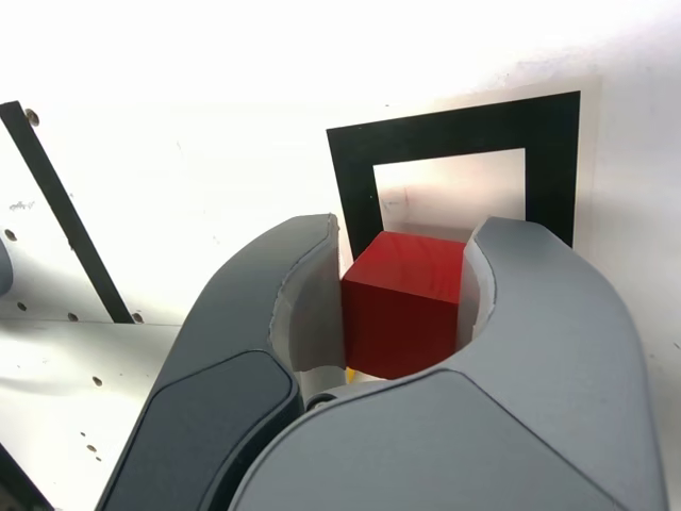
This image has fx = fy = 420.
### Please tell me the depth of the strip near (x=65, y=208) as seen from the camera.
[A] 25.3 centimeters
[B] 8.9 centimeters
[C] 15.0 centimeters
[A]

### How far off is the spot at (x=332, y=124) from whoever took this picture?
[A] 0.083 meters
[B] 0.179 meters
[B]

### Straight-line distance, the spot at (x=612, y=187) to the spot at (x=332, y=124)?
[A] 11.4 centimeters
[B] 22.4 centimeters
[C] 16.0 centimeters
[A]

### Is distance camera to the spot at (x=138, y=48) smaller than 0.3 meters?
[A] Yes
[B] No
[A]

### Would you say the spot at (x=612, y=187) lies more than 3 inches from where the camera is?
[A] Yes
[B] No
[A]

